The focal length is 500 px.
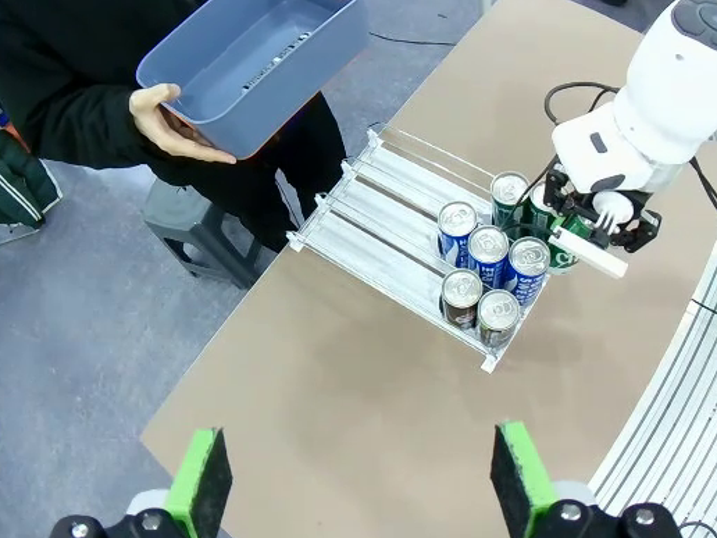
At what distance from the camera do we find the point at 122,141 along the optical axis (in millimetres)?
610

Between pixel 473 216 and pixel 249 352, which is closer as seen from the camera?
pixel 473 216

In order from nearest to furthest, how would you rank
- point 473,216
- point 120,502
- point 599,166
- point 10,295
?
point 599,166 < point 473,216 < point 120,502 < point 10,295

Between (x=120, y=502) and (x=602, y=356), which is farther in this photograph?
(x=120, y=502)

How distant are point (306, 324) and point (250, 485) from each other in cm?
26.5

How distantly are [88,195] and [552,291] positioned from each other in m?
2.192

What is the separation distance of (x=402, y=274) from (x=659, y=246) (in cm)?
41.9

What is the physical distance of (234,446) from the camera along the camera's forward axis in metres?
0.721

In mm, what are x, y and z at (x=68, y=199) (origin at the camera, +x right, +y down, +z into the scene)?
(-1440, -352, 2180)

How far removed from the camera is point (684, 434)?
69.8 cm

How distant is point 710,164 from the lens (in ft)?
2.363

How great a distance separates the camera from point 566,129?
40.6cm

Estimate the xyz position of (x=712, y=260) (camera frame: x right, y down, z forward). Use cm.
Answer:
(67.8, -2.0, 78.9)

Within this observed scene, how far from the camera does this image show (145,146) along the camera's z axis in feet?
2.059

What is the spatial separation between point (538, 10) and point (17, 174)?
2.097m

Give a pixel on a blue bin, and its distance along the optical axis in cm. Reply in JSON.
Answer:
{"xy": [250, 46], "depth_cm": 66.0}

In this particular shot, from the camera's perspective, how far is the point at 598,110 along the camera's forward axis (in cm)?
39.8

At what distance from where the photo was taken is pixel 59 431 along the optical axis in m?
1.744
